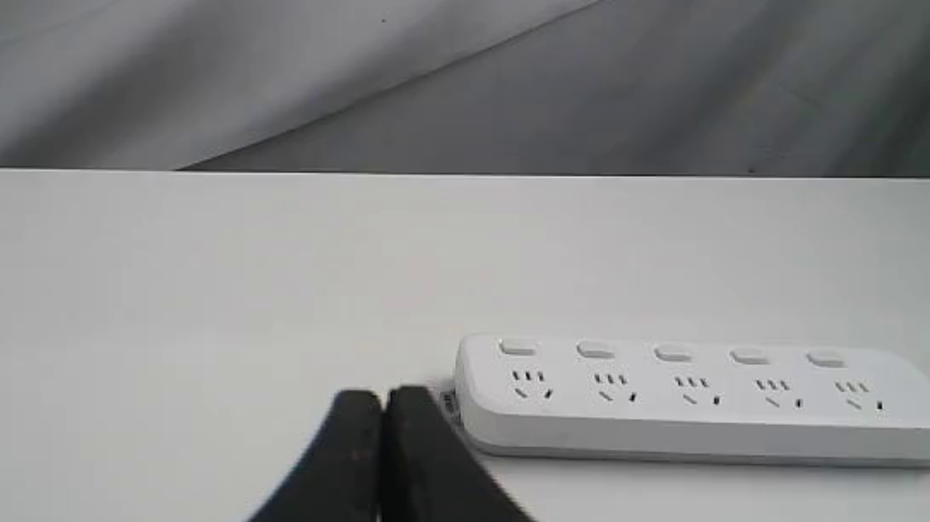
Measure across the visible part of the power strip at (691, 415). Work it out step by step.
Physical size ≈ 6.0 cm
Edge pixels: (690, 460), (694, 344)
Size in pixels = sqrt((694 - 690)^2 + (460 - 344)^2) = 116 px
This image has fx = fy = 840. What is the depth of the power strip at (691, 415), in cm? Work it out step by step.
Distance = focal length * physical size / size in pixels = 840 * 6.0 / 116 = 43.4 cm
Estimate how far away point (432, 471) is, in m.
0.091
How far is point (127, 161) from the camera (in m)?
0.929
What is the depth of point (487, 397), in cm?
38.8
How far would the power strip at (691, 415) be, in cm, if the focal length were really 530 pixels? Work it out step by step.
Distance = focal length * physical size / size in pixels = 530 * 6.0 / 116 = 27.4 cm
